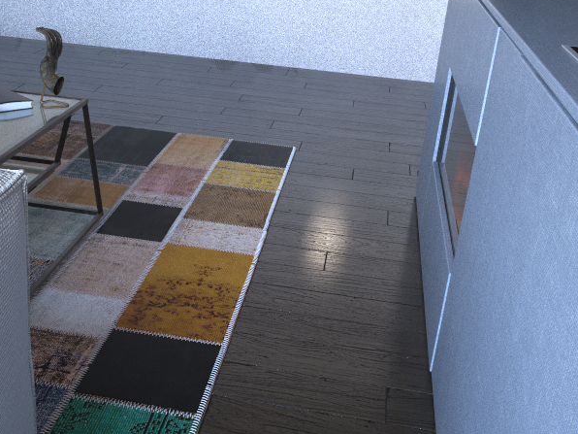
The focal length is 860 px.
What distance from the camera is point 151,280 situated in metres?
2.37

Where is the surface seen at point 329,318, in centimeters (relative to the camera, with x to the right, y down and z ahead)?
(11, 27, 229)

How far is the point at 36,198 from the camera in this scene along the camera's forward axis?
286 centimetres

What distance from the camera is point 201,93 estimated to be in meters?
4.51

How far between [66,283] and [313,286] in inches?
27.4

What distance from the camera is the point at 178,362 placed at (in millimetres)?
1982

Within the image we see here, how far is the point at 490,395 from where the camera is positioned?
1.29 meters

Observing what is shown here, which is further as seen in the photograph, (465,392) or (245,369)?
(245,369)

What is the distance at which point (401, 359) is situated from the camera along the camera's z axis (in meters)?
2.13

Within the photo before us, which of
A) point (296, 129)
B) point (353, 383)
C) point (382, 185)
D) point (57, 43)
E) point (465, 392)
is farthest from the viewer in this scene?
point (296, 129)

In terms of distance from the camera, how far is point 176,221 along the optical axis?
9.17 ft

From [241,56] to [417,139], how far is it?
170 centimetres

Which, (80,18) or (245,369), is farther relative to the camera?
(80,18)

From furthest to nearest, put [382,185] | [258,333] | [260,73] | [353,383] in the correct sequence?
[260,73], [382,185], [258,333], [353,383]

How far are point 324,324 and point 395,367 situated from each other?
246 millimetres

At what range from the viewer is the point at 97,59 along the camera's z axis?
5.06 m

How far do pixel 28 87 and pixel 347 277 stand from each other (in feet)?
7.98

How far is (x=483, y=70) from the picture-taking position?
1.90m

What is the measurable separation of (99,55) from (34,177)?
2.83 m

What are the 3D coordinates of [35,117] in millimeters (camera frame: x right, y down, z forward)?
(-698, -273, 2334)

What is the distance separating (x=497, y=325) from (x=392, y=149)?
103 inches

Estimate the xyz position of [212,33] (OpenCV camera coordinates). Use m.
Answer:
(-0.47, -1.13, 5.34)
